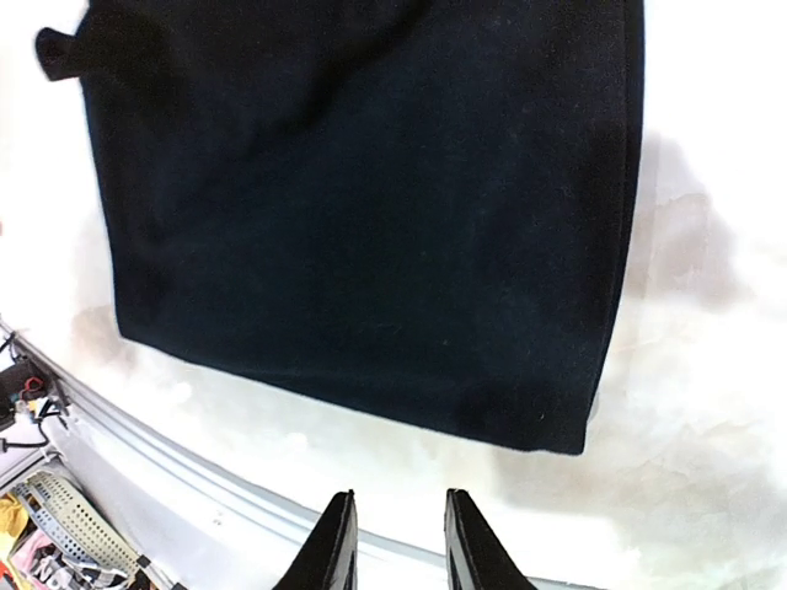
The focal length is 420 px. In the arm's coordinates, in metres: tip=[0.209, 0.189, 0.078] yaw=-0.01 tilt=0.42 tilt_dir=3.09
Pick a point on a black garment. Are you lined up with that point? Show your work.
Black garment: pixel (367, 199)
Where the gripper would land: (475, 364)
Gap right in the image ≈ -0.042 m
Gap up in the image ≈ 0.059 m
Image right, in the arm's axes = (cos(yaw), sin(yaw)) = (cos(-0.01), sin(-0.01)) = (1.000, -0.010)
Image up, in the arm's axes = (-sin(yaw), cos(yaw)) = (0.010, 1.000)
Move = gap right · image right + gap up · image up = -0.042 · (1.000, -0.010) + 0.059 · (0.010, 1.000) = (-0.041, 0.059) m
Target = tip + move = (0.209, 0.189) + (-0.041, 0.059) = (0.168, 0.248) m
Length of the move = √((-0.041)² + 0.059²) = 0.072 m
Lined up (within 0.02 m)? 0.072 ≥ 0.02, so no
